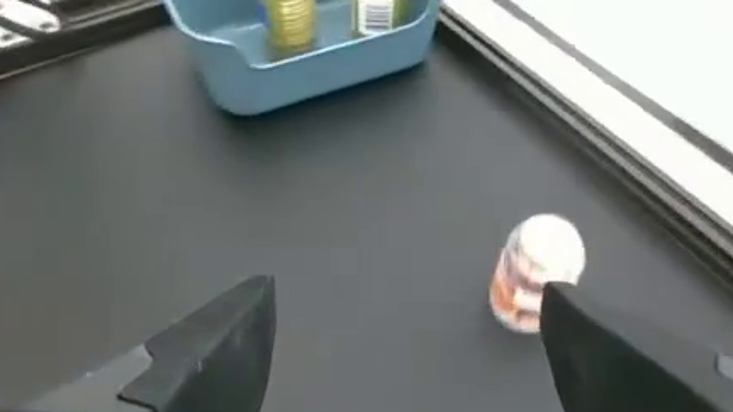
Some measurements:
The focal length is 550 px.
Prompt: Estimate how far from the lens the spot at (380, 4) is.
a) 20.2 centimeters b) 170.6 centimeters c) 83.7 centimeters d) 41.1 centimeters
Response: d) 41.1 centimeters

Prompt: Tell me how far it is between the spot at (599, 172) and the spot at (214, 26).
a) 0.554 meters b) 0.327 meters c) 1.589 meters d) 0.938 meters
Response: b) 0.327 meters

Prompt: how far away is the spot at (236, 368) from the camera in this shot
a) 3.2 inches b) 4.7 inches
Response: a) 3.2 inches

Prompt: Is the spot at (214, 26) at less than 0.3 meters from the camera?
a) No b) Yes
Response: a) No

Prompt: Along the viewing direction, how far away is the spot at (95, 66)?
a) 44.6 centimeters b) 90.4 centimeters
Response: a) 44.6 centimeters

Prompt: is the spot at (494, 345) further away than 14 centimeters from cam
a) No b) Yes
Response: b) Yes

